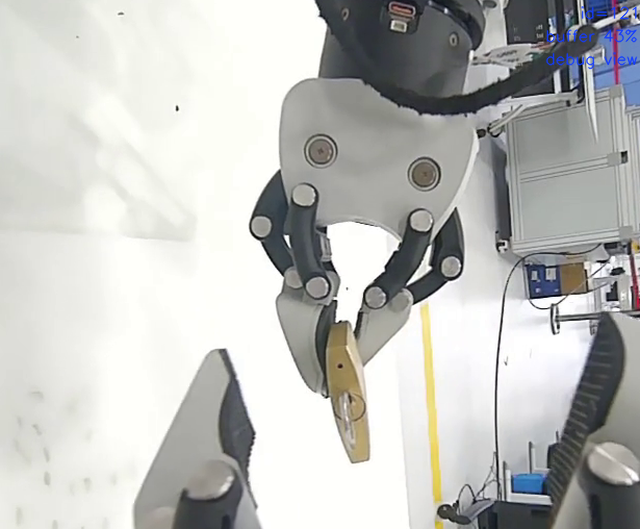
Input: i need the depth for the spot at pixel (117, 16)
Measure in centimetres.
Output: 39.3cm from the camera.
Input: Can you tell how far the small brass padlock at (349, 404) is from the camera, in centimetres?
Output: Approximately 17.3cm.
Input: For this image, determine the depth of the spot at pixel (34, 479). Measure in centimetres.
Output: That's 28.8cm.
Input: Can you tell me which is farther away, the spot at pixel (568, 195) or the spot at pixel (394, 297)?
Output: Probably the spot at pixel (568, 195).
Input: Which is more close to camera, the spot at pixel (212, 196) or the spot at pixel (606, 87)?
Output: the spot at pixel (212, 196)
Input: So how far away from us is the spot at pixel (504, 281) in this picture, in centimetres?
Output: 352.6cm.
